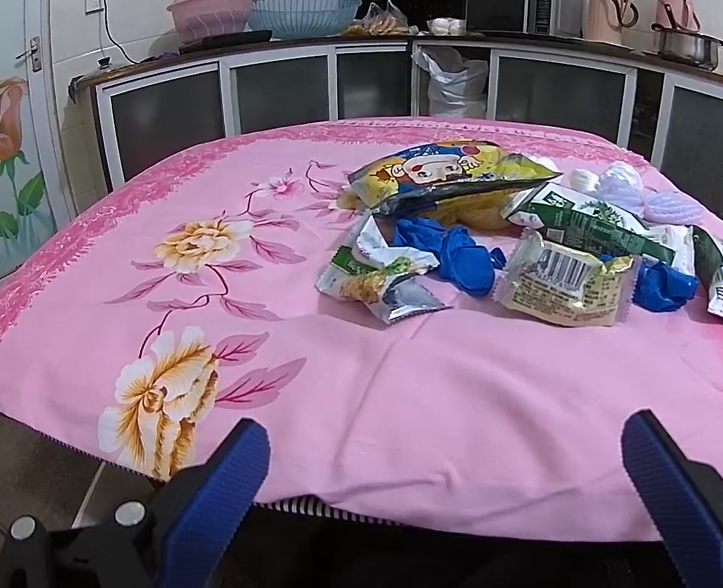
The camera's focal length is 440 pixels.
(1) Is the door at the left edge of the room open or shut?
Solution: It isn't clear from this view whether the door is fully shut, since only part of it is visible.
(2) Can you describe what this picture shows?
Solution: A gripper with blue-padded fingers faces a table covered in a pink floral cloth, with snack packets, wrappers and crumpled blue items on it, and a curved counter with cabinets behind.
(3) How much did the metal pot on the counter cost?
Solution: The photo doesn't show a price for the pot, so I can't tell.
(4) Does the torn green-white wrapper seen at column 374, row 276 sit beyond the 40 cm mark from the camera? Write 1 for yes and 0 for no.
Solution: 0
